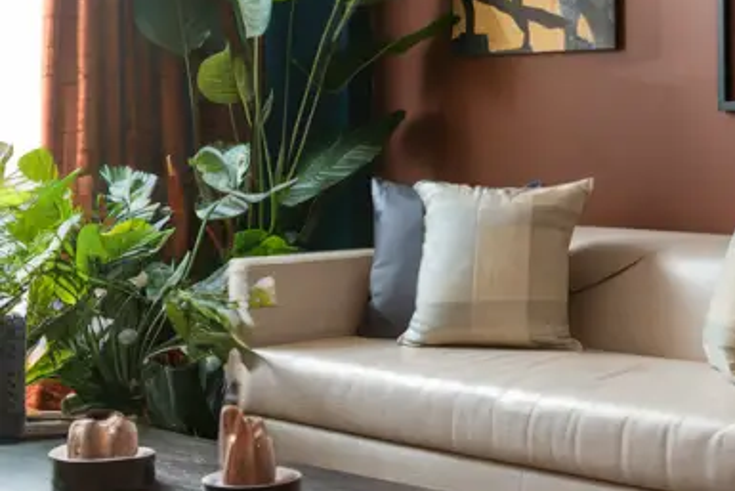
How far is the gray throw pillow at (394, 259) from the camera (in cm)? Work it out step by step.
Edge pixels: (399, 183), (391, 339)
Actual size: about 37.3 cm
Size in the image = sqrt((399 - 391)^2 + (339 - 183)^2) = 156 px
Focal length: about 1740 px
Distance from the camera = focal length * actual size / size in the image = 1740 * 37.3 / 156 = 416.0 cm
